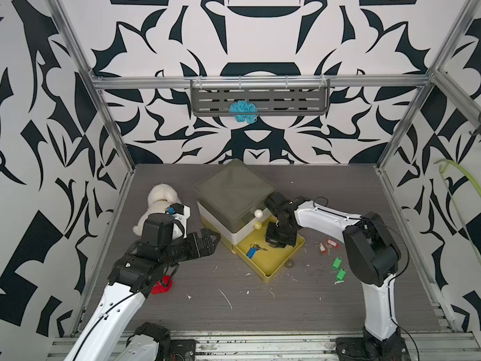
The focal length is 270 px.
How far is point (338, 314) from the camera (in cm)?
82.6
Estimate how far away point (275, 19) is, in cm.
80.8
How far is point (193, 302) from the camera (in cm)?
85.0
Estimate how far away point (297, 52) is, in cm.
88.7
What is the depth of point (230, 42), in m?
0.86
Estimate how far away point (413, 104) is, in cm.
101.7
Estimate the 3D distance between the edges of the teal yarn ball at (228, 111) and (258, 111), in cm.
10.7
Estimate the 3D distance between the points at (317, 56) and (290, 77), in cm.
10.8
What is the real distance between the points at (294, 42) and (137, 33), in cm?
49.9
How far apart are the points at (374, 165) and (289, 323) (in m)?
0.85
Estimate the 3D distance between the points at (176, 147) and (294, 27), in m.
0.66
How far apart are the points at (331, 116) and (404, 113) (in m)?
0.28
